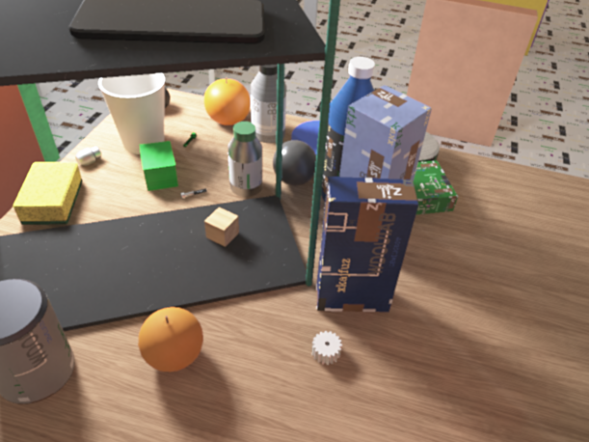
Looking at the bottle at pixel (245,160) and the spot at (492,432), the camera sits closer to the spot at (492,432).
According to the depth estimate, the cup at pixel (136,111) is 76 cm from the camera.
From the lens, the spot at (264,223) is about 72 cm away.
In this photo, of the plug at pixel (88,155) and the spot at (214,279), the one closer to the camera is the spot at (214,279).
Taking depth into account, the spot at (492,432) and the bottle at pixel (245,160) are 44 cm apart.
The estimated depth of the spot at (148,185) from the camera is 76 cm.
